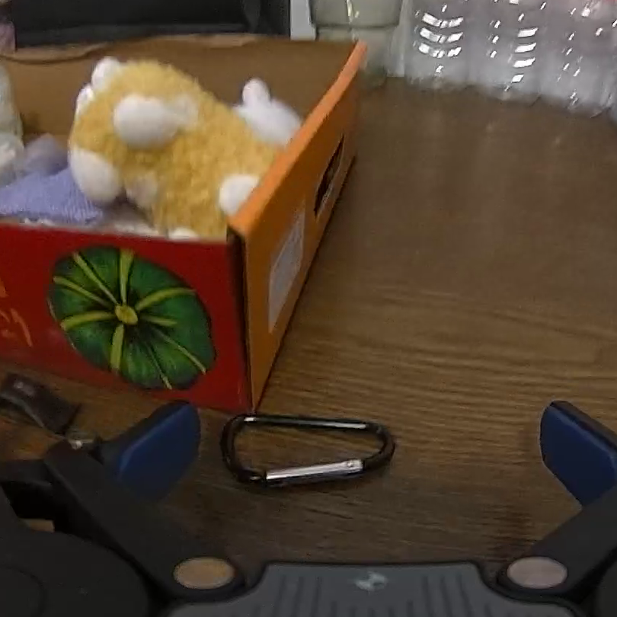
If I'm looking through this camera, how far away is the yellow plush sheep, in cm? Digits only. Answer: 19.0
What's the real length of the black carabiner, longest dimension, in cm? Digits only. Answer: 5.4
What's the distance to the black carabiner from the camera position, in cm? Digits only. Answer: 16.7
